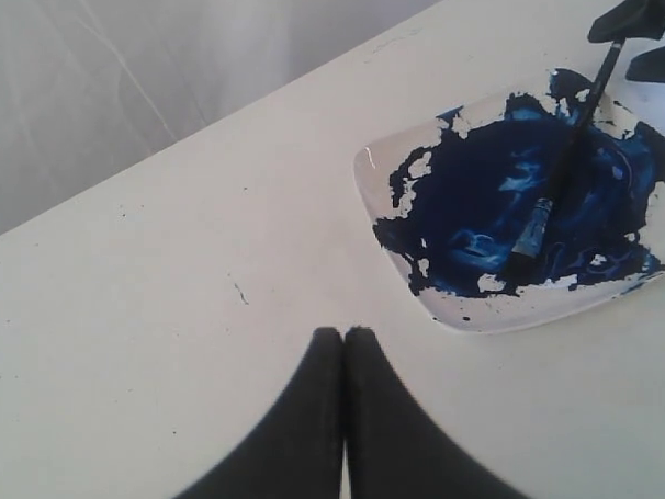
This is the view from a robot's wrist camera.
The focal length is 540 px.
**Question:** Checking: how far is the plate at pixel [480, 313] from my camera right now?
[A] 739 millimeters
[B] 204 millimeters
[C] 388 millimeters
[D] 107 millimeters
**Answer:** [C]

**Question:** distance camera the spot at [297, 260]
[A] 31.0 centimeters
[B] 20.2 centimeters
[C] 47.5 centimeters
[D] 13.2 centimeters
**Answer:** [C]

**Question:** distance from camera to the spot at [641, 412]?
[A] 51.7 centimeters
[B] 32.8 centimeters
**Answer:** [B]

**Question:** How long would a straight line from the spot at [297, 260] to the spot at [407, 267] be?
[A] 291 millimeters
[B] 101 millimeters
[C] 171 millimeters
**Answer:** [B]

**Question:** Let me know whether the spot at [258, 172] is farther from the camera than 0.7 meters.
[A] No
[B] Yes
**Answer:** [A]

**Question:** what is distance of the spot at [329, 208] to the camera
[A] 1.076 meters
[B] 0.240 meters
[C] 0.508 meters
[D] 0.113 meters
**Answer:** [C]

